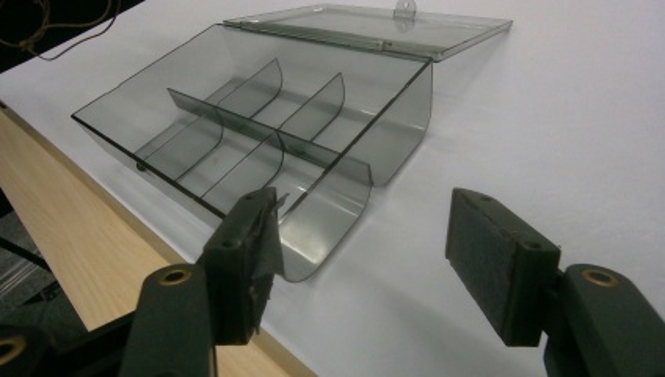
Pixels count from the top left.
Estimate, in the real 3D scene, the distance from point (651, 179) to point (278, 112). Tell me briefly. -> ~204 millimeters
How far does the camera sit from point (389, 150)? Tell me briefly. -> Roughly 163 millimeters.
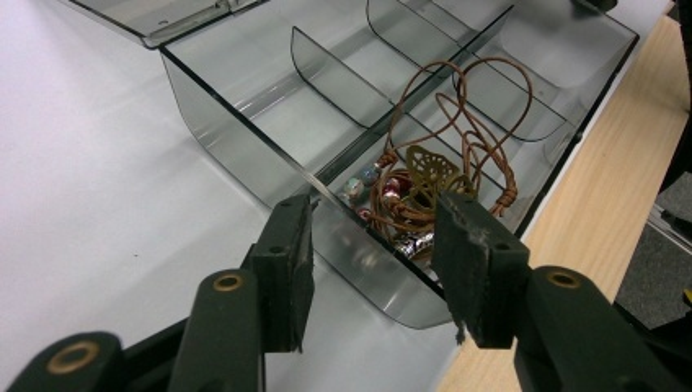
Estimate, in the real 3D scene, the distance from point (482, 309) to point (488, 82). Tell me briefly. -> ~145 millimeters
How far does the camera sit from point (488, 82)? Tell me briefly. -> Roughly 178 millimeters.
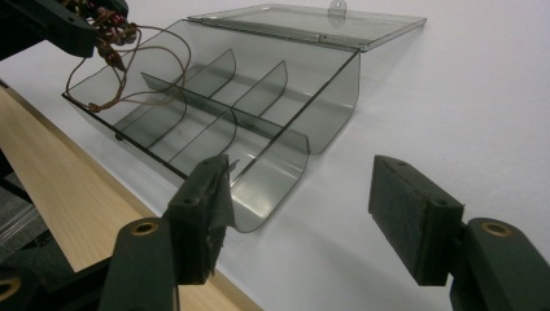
Estimate, in the real 3D scene, the distance from point (402, 277) to point (326, 101). Tell me briefly. -> ~93 millimeters
How far does the camera sit from point (369, 139)? Tell me briefly. -> Roughly 177 millimeters.
